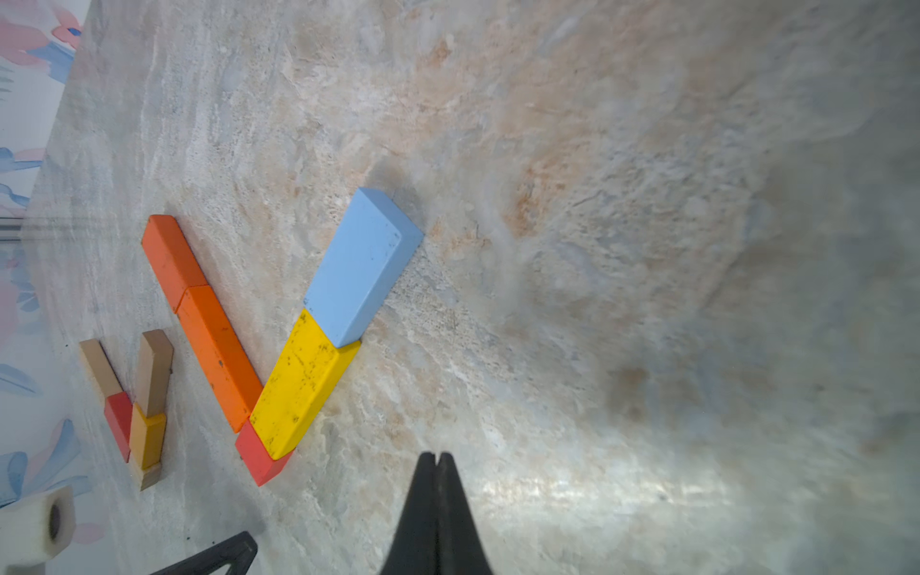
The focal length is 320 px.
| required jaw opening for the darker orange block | 3 cm. |
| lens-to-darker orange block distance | 22 cm. |
